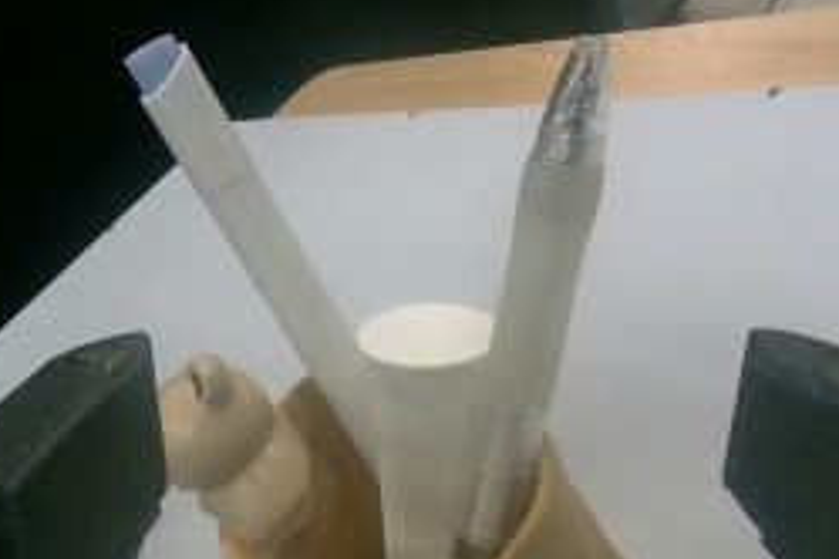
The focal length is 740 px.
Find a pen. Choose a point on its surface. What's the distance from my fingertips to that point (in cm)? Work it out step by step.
Where the fingertips would meet: at (451, 419), depth ≈ 11.2 cm
Pen: at (561, 190), depth ≈ 10.4 cm
Forward = object depth − fingertip depth = 10.4 − 11.2 = -0.8 cm
Right of the fingertips ≈ 1.5 cm
Down from the fingertips ≈ -3.3 cm
Straight-line distance = √(forward² + right² + down²) = √((-0.8)² + 1.5² + (-3.3)²) = 3.7 cm
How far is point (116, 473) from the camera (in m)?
0.084
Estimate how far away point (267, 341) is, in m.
0.332
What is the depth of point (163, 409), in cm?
14.2
